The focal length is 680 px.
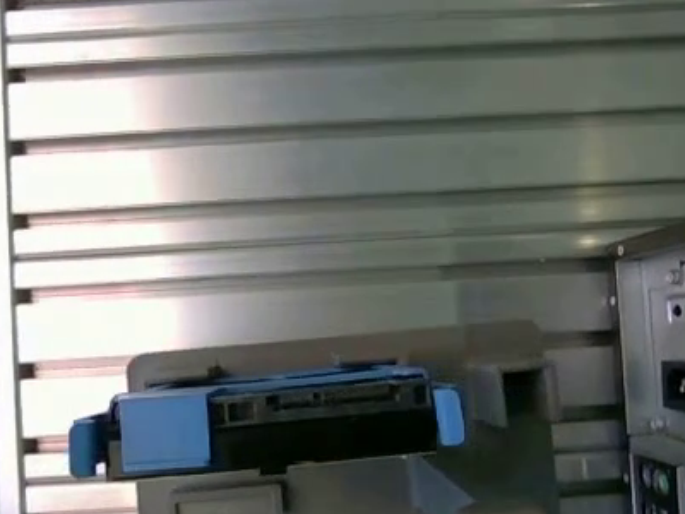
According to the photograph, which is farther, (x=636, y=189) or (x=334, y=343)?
(x=636, y=189)

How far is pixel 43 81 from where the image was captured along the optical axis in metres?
0.365

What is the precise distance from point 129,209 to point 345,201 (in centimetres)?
11.5

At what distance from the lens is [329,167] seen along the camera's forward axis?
36.8cm

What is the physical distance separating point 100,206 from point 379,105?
159mm

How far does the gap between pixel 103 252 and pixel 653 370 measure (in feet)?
0.962

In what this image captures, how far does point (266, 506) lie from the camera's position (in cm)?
33.0

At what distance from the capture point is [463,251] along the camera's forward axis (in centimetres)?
36.8

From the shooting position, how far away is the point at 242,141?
1.204ft

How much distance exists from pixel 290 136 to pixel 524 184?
5.05 inches

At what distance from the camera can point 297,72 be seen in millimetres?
373

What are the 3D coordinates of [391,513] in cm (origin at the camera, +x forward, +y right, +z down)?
(34.2, 2.5, 13.2)

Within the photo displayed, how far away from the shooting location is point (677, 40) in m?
0.390

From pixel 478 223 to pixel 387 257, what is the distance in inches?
2.05

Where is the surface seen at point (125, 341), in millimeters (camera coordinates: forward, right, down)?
(349, -115, 45)

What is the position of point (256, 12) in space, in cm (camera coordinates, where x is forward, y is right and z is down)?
(37.5, -4.7, -13.1)

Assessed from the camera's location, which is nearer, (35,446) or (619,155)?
(35,446)

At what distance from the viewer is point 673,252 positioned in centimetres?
33.3

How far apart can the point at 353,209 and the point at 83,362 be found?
0.541 feet

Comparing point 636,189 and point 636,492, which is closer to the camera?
point 636,492

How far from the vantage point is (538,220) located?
0.373 metres
